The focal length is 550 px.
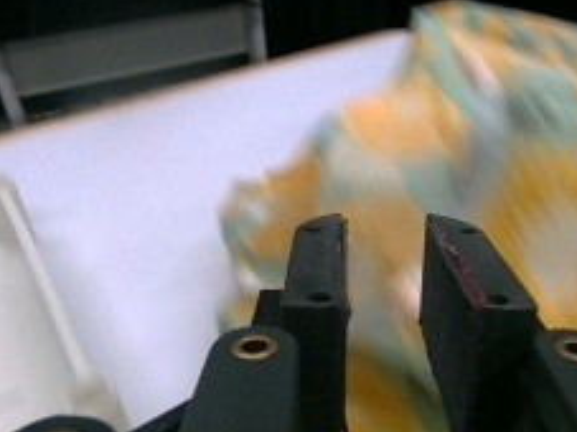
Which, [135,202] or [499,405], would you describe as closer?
[499,405]

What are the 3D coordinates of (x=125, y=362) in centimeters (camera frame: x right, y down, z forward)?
(-6.9, 6.2, 23.9)

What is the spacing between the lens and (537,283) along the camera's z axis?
6.29 inches

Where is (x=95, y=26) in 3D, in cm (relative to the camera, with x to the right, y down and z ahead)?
(-55.2, -54.5, 164.8)

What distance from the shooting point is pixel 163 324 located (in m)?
0.256

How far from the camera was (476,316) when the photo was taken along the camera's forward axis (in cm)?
7.2

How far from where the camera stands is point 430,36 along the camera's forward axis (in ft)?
0.716

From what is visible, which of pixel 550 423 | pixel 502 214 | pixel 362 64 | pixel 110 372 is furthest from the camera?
pixel 362 64

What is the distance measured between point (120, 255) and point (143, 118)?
170 mm

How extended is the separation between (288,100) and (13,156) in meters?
0.204

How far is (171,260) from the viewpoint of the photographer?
0.293m

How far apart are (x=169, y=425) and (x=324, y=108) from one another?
387 mm

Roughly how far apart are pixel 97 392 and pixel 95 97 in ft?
5.605

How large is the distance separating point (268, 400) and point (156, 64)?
1803 mm

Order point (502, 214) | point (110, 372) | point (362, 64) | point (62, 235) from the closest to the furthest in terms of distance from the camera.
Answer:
point (502, 214)
point (110, 372)
point (62, 235)
point (362, 64)

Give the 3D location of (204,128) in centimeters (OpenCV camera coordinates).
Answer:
(-6.1, -6.5, 41.8)

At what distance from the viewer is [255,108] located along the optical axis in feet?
1.460

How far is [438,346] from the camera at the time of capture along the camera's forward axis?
0.091 meters

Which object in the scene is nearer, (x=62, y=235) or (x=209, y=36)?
(x=62, y=235)

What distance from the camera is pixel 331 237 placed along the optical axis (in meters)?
0.098

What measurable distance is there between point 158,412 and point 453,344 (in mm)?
164

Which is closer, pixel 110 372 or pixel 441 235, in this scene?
pixel 441 235

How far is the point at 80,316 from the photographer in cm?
26.4
